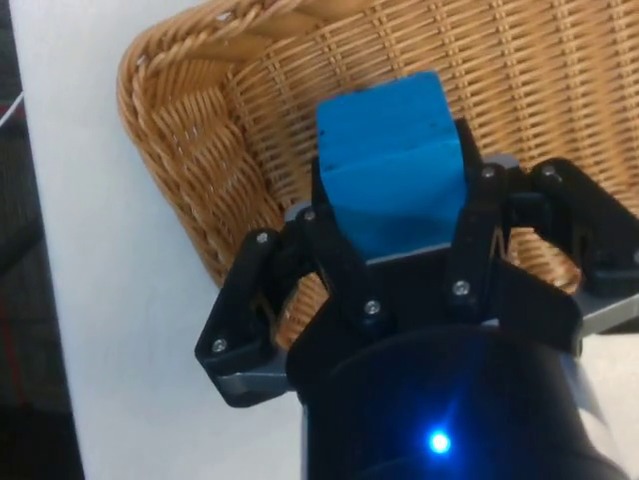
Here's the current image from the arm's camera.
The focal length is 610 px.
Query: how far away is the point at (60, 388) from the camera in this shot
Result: 152.5 centimeters
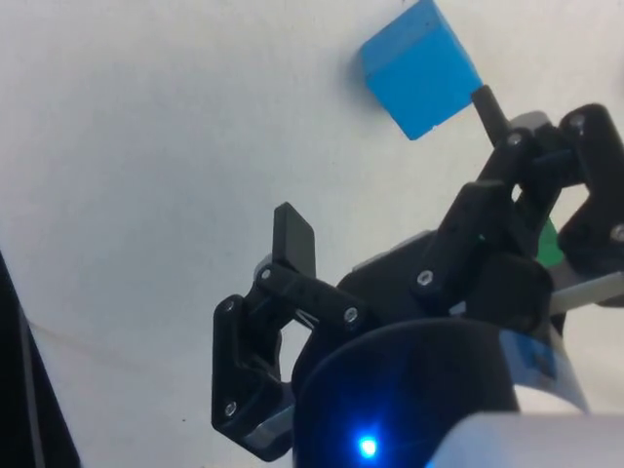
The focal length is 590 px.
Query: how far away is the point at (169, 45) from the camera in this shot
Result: 36.7 centimeters
